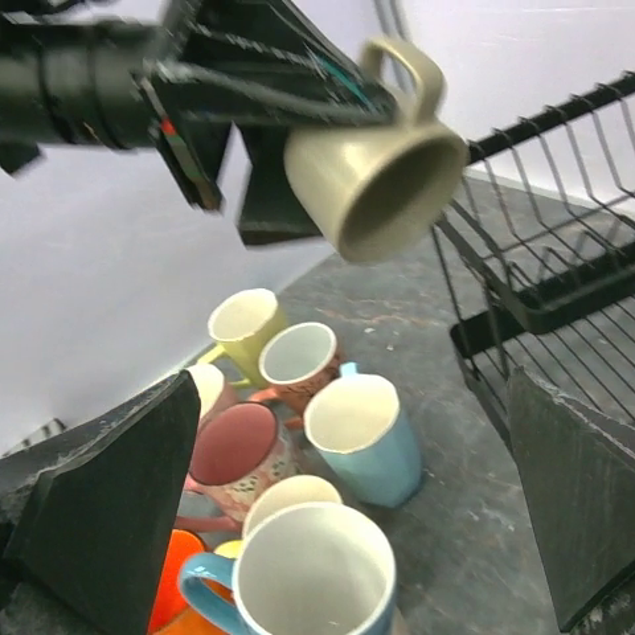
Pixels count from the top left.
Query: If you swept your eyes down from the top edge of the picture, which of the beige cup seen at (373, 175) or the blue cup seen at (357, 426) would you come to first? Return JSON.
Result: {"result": "the beige cup"}
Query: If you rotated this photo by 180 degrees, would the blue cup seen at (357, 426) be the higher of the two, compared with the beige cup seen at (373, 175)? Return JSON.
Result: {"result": "yes"}
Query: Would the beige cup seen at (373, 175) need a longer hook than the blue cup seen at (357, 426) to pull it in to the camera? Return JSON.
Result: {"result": "no"}
